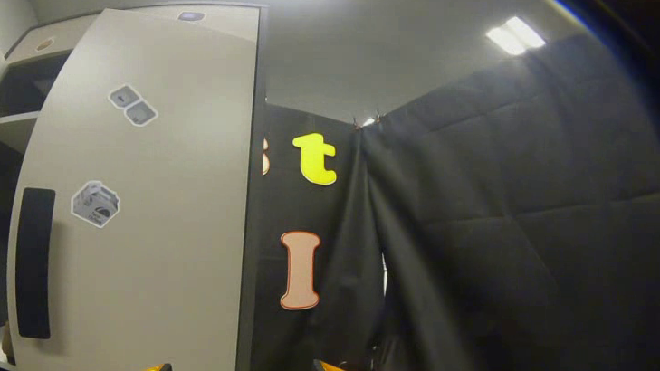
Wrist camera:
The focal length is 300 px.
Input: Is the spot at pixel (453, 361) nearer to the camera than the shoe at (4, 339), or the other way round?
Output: shoe at (4, 339)
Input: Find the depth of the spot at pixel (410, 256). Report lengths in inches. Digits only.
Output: 39.5
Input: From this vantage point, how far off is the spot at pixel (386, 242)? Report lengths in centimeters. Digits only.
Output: 113.2
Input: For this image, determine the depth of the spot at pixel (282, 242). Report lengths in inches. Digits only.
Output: 40.4
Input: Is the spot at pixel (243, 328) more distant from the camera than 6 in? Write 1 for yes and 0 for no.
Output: 1
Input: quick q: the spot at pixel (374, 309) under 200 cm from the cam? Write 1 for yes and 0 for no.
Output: 1
